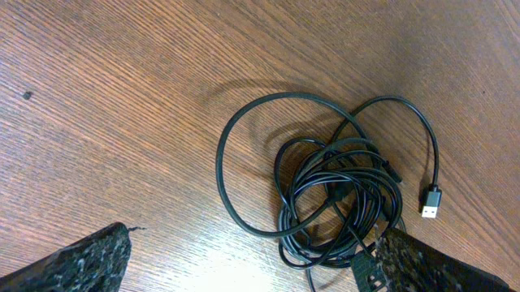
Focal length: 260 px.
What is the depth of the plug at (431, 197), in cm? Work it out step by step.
Real span ≈ 3.4 cm
Endpoints: (428, 218), (434, 185)
Span in the image = √((434 - 428)² + (218 - 185)²) = 34 px
Distance = focal length · real span / span in the image = 260 · 3.4 / 34 = 26.0 cm
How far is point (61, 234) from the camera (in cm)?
16.0
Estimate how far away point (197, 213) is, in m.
0.19
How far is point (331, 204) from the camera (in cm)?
21.2
